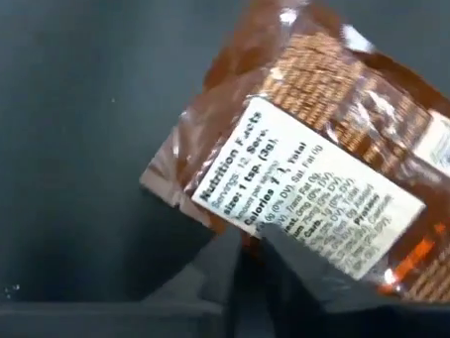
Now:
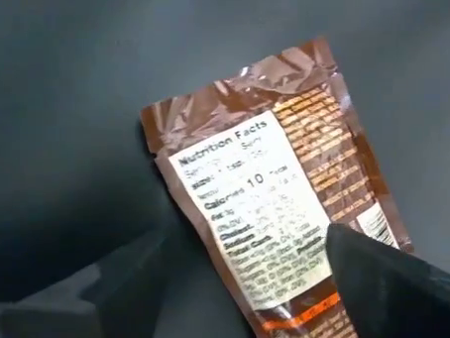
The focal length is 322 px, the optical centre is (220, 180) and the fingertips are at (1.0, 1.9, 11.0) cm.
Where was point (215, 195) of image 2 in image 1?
[250, 209]
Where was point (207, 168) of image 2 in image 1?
[229, 189]
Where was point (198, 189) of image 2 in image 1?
[232, 212]
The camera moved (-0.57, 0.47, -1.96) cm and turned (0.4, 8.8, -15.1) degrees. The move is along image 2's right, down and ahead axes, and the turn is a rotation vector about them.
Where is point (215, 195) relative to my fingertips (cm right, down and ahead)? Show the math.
In image 1: (250, 209)
Lens distortion: small
Corrected for the turn = (250, 209) rotated by (-0.4, -8.8, 15.1) degrees = (192, 212)
Shift in x = 192 − 215 = -23 px
Pixels from centre = 192 − 220 = -28 px
Depth = (focal length × move right − pixels from centre × move ahead) ÷ shift = (322 × (-0.57) − (-28) × (-1.96)) ÷ (-23) = (-183.54 − 54.88) ÷ (-23) = -238.42 ÷ (-23) = 10.4 cm
Right of the camera = (x − centre x) × depth ÷ focal length = (215 − 220) × 10.4 ÷ 322 = -0.2 cm
Down from the camera = (y − centre y) × depth ÷ focal length = (195 − 180) × 10.4 ÷ 322 = 0.5 cm
Offset = (right, down, depth) − fingertips = (-0.2, 0.5, 10.4) − (1.0, 1.9, 11.0) = (-1.2, -1.4, -0.6) cm
Between the fingers? maybe
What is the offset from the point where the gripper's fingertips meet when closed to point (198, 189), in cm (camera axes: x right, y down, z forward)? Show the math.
In image 1: (232, 212)
Lens distortion: small
Corrected for the turn = (232, 212) rotated by (-0.4, -8.8, 15.1) degrees = (174, 210)
Shift in x = 174 − 198 = -24 px
Pixels from centre = 174 − 220 = -46 px
Depth = (focal length × move right − pixels from centre × move ahead) ÷ shift = (322 × (-0.57) − (-46) × (-1.96)) ÷ (-24) = (-183.54 − 90.16) ÷ (-24) = -273.7 ÷ (-24) = 11.4 cm
Right of the camera = (x − centre x) × depth ÷ focal length = (198 − 220) × 11.4 ÷ 322 = -0.8 cm
Down from the camera = (y − centre y) × depth ÷ focal length = (189 − 180) × 11.4 ÷ 322 = 0.3 cm
Offset = (right, down, depth) − fingertips = (-0.8, 0.3, 11.4) − (1.0, 1.9, 11.0) = (-1.8, -1.6, 0.4) cm
Between the fingers? maybe
